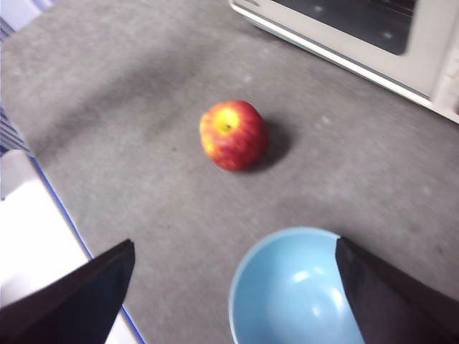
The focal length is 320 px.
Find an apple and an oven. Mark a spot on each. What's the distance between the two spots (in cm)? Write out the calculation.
Apple: pixel (233, 135), depth ≈ 32.6 cm
Oven: pixel (373, 36), depth ≈ 31.1 cm
Gap in the image plane ≈ 16.3 cm
Depth gap = 32.6 − 31.1 = 1.5 cm
Total distance = √(gap in the image plane² + depth gap²) = √(16.3² + 1.5²) = 16.4 cm
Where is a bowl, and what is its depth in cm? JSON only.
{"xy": [294, 287], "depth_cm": 29.3}
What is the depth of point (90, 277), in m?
0.092
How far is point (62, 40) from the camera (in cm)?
59.4
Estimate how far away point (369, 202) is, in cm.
31.9
